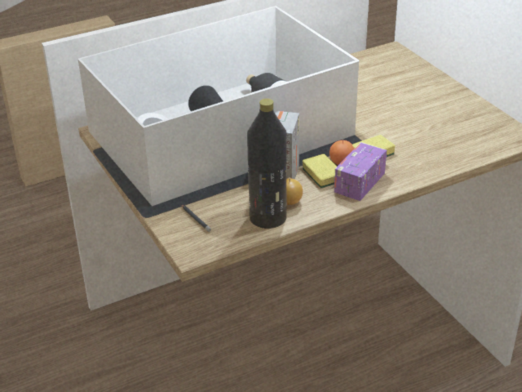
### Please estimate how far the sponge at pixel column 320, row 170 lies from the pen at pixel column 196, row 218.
approx. 0.34 metres

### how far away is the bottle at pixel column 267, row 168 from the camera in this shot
approx. 1.94 metres

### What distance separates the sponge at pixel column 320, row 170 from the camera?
approx. 2.18 metres

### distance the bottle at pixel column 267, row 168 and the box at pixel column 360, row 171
approx. 0.27 metres

